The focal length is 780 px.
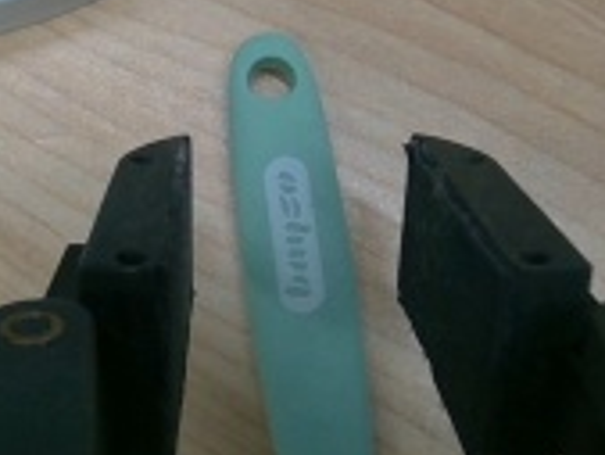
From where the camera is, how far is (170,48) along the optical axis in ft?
0.442

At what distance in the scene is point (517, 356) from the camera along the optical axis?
7.7 cm

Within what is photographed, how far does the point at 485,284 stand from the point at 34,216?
8.2cm

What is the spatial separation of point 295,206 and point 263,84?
0.079 feet

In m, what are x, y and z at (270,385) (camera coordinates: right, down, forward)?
(-0.005, 0.024, 0.125)

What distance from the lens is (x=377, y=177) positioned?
0.443ft

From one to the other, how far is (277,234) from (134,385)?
5.3 centimetres

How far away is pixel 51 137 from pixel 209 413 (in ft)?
0.176

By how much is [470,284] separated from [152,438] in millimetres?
36

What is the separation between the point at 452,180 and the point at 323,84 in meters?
0.053

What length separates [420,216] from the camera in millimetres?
95

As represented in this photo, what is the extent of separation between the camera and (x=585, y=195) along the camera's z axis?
0.450 feet

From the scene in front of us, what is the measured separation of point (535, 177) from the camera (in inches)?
5.39

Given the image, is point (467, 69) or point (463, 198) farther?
point (467, 69)

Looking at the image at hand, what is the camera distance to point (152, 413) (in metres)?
0.077

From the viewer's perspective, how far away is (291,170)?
126 millimetres

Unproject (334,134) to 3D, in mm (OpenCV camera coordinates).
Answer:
(5, -16, 135)

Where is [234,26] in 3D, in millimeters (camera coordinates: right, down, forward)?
(-12, -36, 136)

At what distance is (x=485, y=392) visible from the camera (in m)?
0.080

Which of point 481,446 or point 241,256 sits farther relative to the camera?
point 241,256
